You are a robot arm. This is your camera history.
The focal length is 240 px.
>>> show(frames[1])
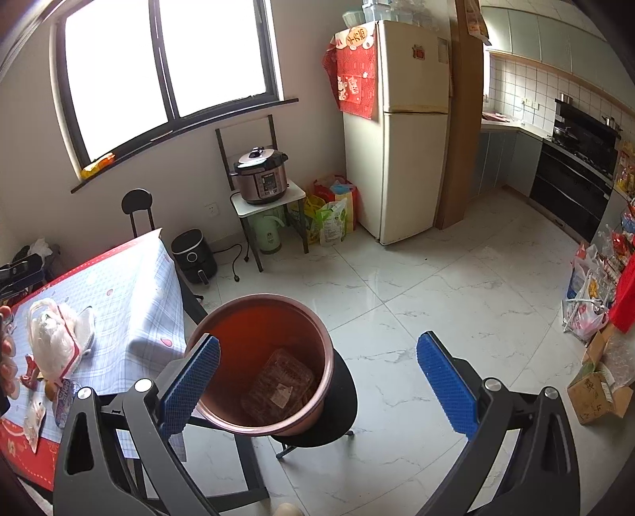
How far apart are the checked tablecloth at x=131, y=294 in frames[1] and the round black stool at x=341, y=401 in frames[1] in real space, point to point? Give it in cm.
53.7 cm

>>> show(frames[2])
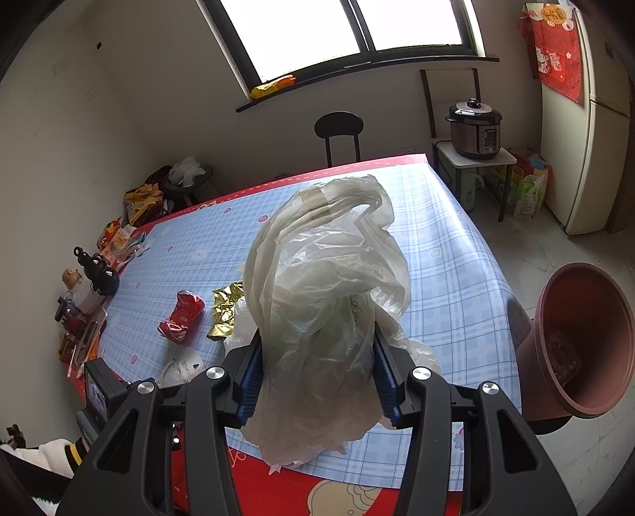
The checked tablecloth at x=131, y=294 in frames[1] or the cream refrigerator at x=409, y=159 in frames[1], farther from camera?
the cream refrigerator

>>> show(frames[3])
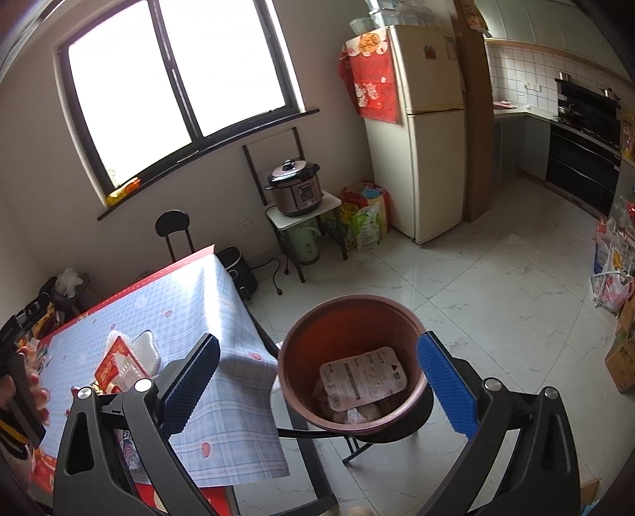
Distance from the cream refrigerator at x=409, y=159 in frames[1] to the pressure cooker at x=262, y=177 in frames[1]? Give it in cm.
79.3 cm

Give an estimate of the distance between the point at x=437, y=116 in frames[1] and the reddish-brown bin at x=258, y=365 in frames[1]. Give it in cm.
143.7 cm

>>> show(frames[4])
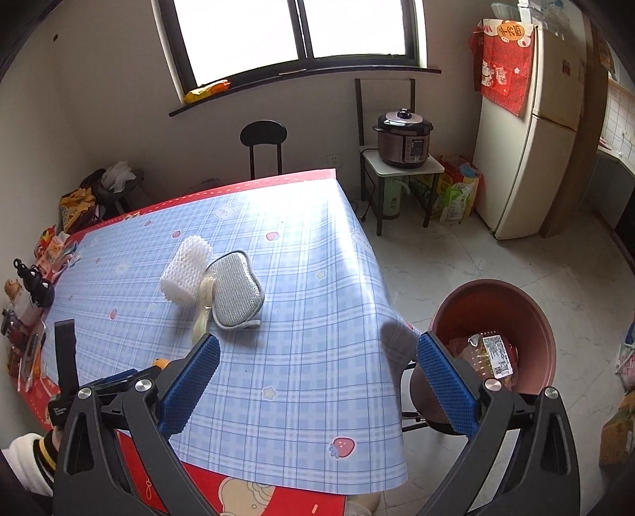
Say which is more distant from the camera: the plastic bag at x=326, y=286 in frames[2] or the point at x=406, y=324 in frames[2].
the point at x=406, y=324 in frames[2]

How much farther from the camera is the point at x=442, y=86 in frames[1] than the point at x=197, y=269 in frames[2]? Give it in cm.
40.8 cm

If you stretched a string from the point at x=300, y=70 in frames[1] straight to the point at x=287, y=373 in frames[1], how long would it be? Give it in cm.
159.5 cm

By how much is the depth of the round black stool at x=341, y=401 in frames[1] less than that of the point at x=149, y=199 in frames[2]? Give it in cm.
60.9 cm

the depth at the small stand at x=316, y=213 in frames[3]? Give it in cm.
130.7 cm

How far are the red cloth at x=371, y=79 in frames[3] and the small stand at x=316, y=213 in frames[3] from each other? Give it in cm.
85.8 cm

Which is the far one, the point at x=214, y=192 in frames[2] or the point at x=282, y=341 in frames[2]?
the point at x=214, y=192 in frames[2]

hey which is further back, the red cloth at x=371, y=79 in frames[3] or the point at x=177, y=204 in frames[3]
the point at x=177, y=204 in frames[3]

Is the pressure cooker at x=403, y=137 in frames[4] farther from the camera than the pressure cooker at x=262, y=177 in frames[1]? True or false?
false

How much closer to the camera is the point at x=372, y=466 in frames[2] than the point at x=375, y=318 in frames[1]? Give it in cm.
100.2 cm

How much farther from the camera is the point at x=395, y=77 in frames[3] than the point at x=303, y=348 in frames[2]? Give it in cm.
83.1 cm

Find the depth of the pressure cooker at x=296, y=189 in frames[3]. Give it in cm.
119.6 cm

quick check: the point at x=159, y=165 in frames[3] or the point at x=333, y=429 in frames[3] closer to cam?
the point at x=333, y=429 in frames[3]

